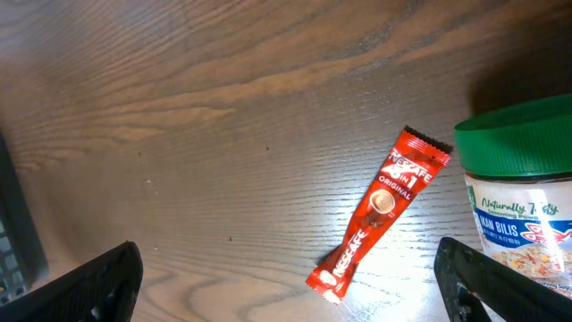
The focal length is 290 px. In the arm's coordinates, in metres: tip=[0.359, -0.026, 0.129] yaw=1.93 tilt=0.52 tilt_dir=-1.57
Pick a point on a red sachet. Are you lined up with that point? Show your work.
Red sachet: pixel (416, 161)
Spot straight below the gripper: (374, 165)
Gap right in the picture: about 0.029 m
Gap up in the picture: about 0.008 m
Picture right, in the arm's axes = (cos(yaw), sin(yaw)) = (cos(1.93), sin(1.93)) = (-0.352, 0.936)
Picture up, in the arm's axes = (-sin(yaw), cos(yaw)) = (-0.936, -0.352)
Move = gap right * picture right + gap up * picture up = 0.029 * (-0.352, 0.936) + 0.008 * (-0.936, -0.352) = (-0.018, 0.024) m
Target = tip + move = (0.359, -0.026) + (-0.018, 0.024) = (0.341, -0.002) m
Length of the move = sqrt((-0.018)^2 + 0.024^2) = 0.030 m
Lined up (within 0.02 m)? 0.030 >= 0.02, so no
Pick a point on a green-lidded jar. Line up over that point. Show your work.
Green-lidded jar: pixel (513, 139)
Spot straight below the gripper: (374, 165)
Gap right in the picture: about 0.067 m
Gap up in the picture: about 0.036 m
Picture right, in the arm's axes = (cos(yaw), sin(yaw)) = (cos(1.93), sin(1.93)) = (-0.352, 0.936)
Picture up, in the arm's axes = (-sin(yaw), cos(yaw)) = (-0.936, -0.352)
Move = gap right * picture right + gap up * picture up = 0.067 * (-0.352, 0.936) + 0.036 * (-0.936, -0.352) = (-0.057, 0.050) m
Target = tip + move = (0.359, -0.026) + (-0.057, 0.050) = (0.302, 0.024) m
Length of the move = sqrt((-0.057)^2 + 0.050^2) = 0.076 m
Lined up to begin with (within 0.02 m)? 0.076 >= 0.02, so no
